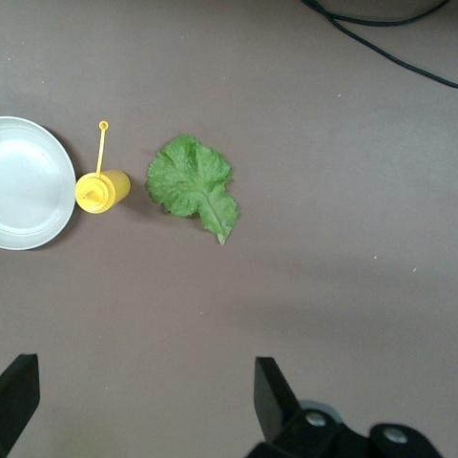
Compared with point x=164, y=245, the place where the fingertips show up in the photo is lower.
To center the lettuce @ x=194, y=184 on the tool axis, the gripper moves 4.4 centimeters right and 8.2 centimeters up.
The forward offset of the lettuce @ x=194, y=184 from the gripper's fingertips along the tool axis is 39.6 centimeters.
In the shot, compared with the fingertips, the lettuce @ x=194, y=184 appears higher.
